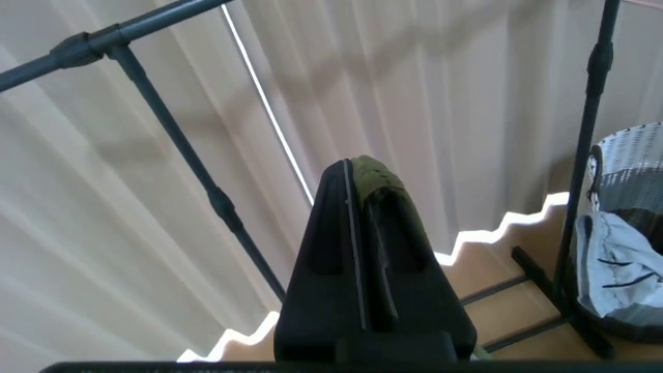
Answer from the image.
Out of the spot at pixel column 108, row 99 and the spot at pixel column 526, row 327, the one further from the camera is the spot at pixel column 526, row 327.
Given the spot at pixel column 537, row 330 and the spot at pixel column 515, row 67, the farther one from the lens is the spot at pixel column 537, row 330.
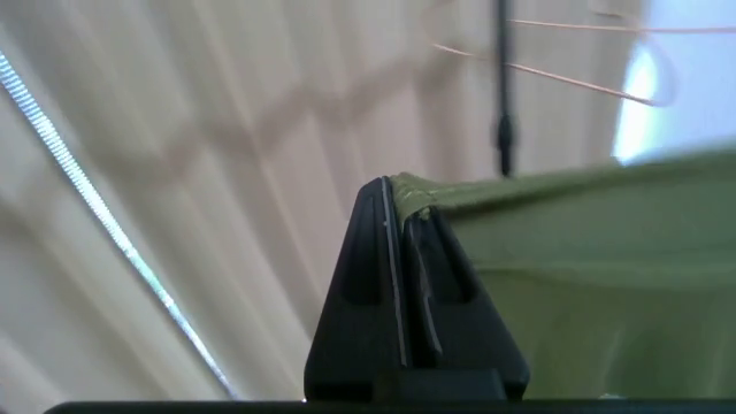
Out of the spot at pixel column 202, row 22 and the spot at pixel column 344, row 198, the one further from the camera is the spot at pixel column 344, row 198.
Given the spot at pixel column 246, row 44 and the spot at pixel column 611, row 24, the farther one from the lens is the spot at pixel column 611, row 24.
